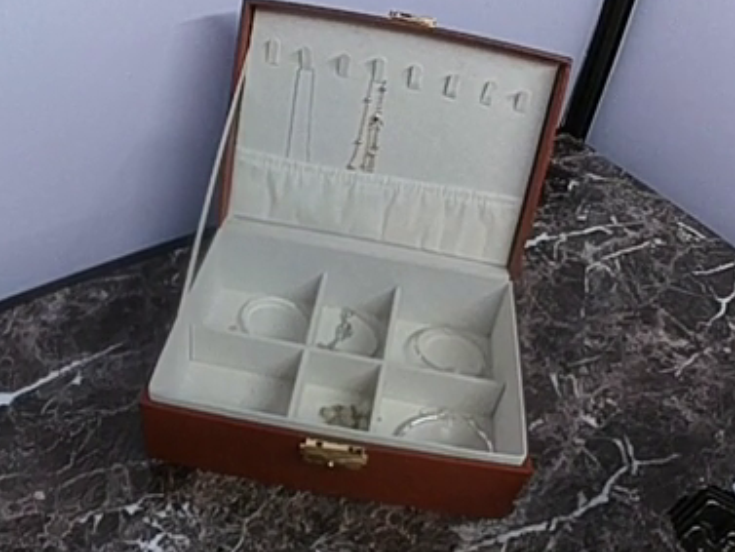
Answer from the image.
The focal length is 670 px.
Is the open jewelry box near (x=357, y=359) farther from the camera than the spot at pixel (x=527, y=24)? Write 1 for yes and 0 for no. 0
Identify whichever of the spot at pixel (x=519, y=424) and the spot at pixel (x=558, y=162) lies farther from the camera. the spot at pixel (x=558, y=162)
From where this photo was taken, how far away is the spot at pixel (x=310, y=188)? approximately 49.6 cm
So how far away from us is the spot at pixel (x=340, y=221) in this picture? approximately 50.4 cm
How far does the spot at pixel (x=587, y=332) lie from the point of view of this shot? approximately 55.7 cm
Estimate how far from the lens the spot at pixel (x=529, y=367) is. approximately 51.5 cm
